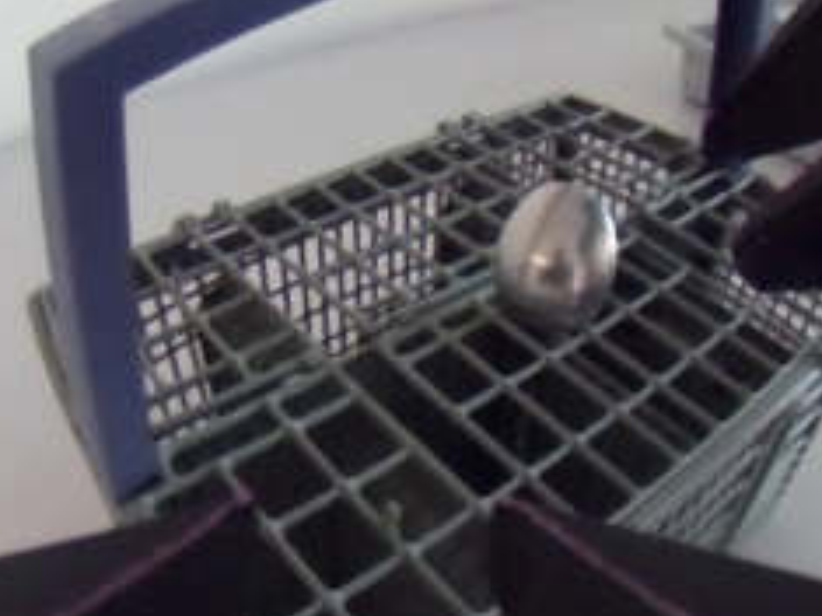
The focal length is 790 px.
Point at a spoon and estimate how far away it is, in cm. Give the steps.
Position in the image: (550, 246)
Edges: (557, 183), (557, 327)
Size in the image = 327 − 183 = 144 px
Physical size ≈ 3.4 cm
Depth = focal length × physical size ÷ size in the image = 790 × 3.4 ÷ 144 = 18.7 cm
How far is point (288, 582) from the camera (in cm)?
13.7
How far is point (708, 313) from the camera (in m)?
0.196
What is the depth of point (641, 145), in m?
0.264
